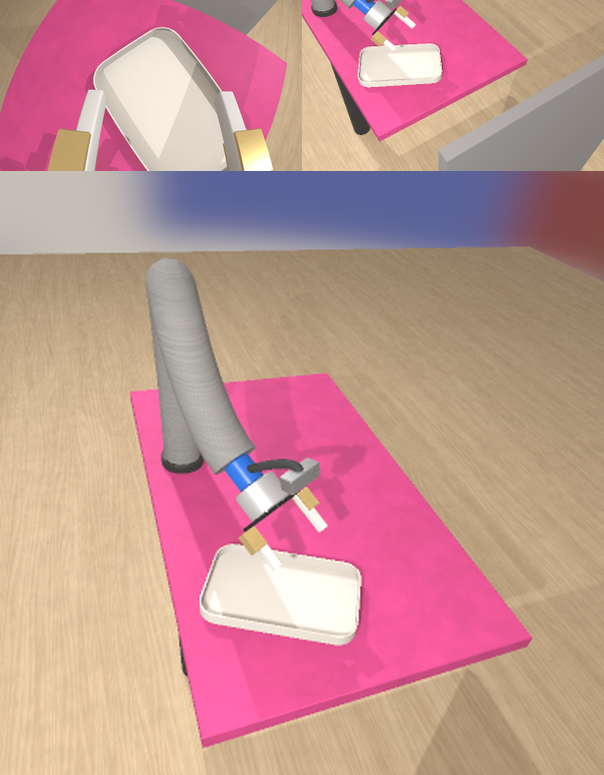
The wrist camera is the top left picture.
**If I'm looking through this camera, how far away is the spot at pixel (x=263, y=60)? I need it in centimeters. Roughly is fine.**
~23 cm

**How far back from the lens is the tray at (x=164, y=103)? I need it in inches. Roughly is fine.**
~9 in

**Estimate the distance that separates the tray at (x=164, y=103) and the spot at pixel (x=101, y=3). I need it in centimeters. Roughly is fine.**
~24 cm

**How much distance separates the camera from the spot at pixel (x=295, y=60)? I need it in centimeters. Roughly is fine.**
~100 cm

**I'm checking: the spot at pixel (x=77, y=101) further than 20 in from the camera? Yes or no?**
no

